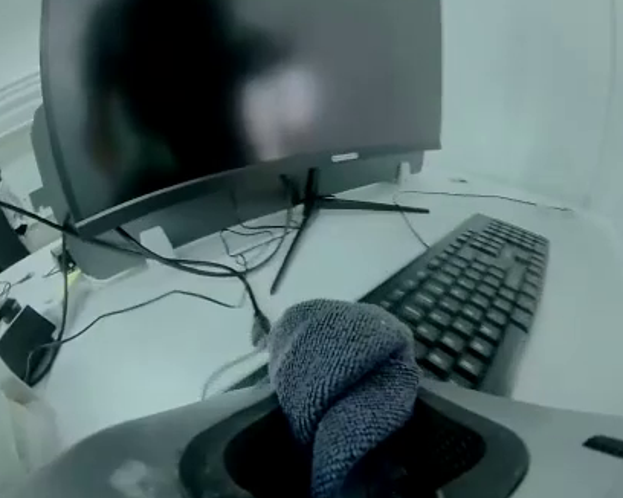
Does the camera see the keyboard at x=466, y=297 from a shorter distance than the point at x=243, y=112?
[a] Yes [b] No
[a]
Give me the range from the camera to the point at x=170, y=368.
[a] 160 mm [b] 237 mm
[a]
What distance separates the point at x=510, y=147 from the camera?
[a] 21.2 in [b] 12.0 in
[a]
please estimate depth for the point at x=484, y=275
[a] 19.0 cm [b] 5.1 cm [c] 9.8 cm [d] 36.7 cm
[a]
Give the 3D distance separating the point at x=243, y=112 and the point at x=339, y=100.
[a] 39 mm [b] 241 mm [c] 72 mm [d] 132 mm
[d]
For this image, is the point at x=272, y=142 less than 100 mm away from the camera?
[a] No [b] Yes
[a]
